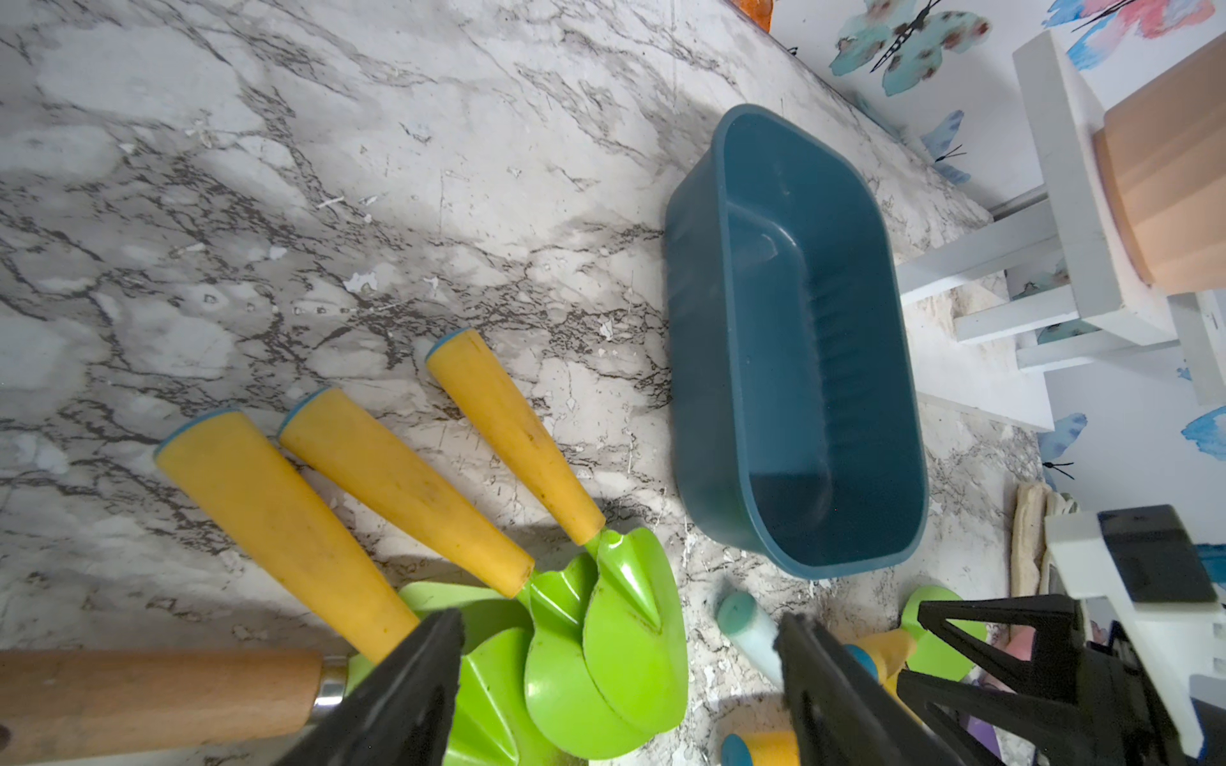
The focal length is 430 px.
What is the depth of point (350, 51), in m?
0.201
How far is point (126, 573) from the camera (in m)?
0.136
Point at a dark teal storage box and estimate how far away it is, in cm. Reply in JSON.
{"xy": [798, 458], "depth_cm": 30.4}
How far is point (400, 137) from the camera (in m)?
0.205
